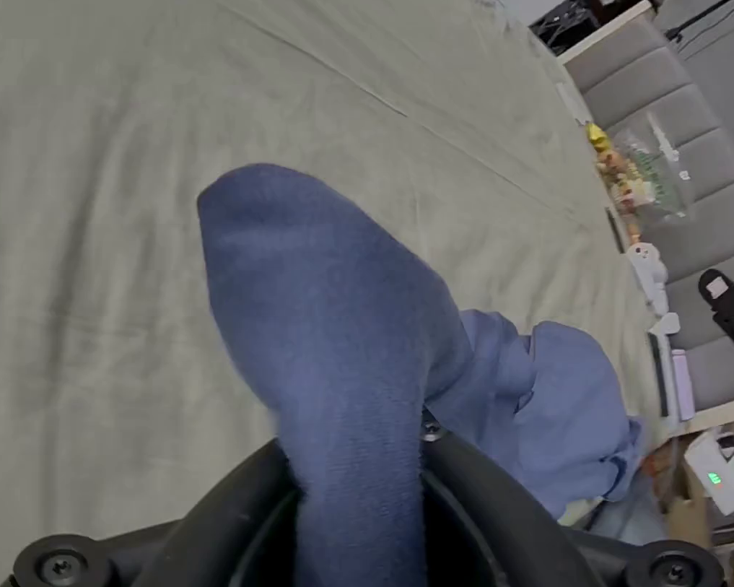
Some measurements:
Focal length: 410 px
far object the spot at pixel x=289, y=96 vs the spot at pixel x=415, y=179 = spot at pixel x=415, y=179
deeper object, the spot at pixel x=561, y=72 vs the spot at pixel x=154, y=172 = spot at pixel x=561, y=72
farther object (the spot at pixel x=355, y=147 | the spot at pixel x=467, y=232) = spot at pixel x=467, y=232
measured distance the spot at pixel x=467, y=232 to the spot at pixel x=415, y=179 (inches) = 2.6
